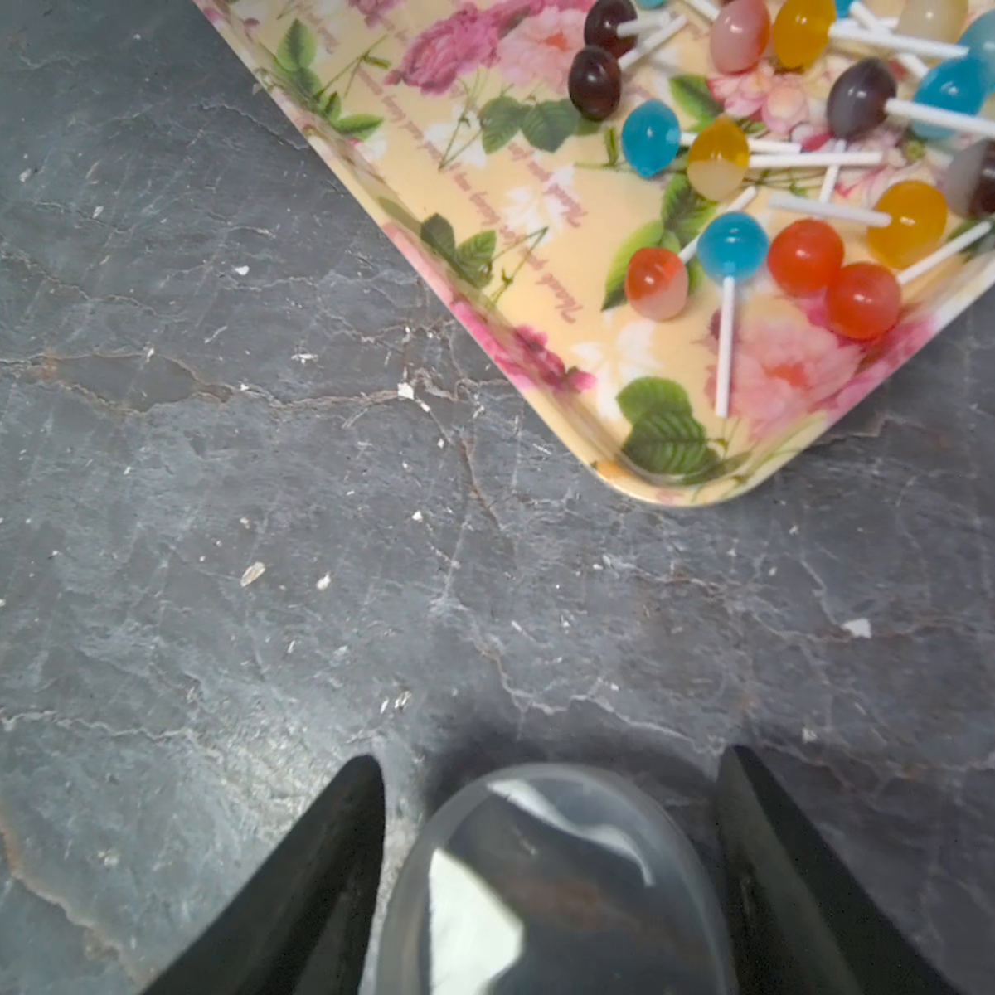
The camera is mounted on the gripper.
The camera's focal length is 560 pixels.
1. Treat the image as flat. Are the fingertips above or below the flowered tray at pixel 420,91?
Below
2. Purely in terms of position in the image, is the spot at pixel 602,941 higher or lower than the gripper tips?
Lower
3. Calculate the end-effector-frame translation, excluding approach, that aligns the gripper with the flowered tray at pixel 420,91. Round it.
2 in left / 4 in up
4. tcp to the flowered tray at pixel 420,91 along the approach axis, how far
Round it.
Approx. 5 in
